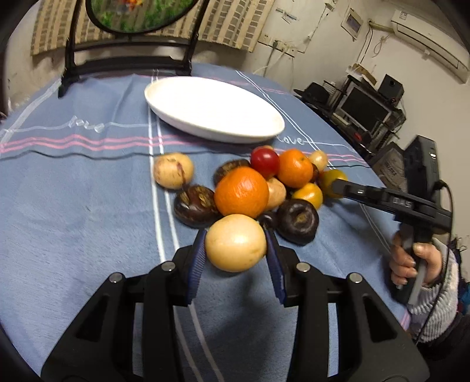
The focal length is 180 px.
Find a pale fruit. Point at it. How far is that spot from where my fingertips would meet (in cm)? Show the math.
Where the fingertips would meet: pixel (234, 233), depth ≈ 13.1 cm
Pale fruit: pixel (235, 242), depth ≈ 10.1 cm
Forward = object depth - fingertip depth = 10.1 - 13.1 = -3.0 cm
Right of the fingertips ≈ 0.1 cm
Down from the fingertips ≈ -0.2 cm
Total distance = √(forward² + right² + down²) = √((-3.0)² + 0.1² + (-0.2)²) = 3.0 cm
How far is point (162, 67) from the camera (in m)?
0.383
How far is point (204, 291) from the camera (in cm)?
11.6
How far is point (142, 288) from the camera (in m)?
0.065
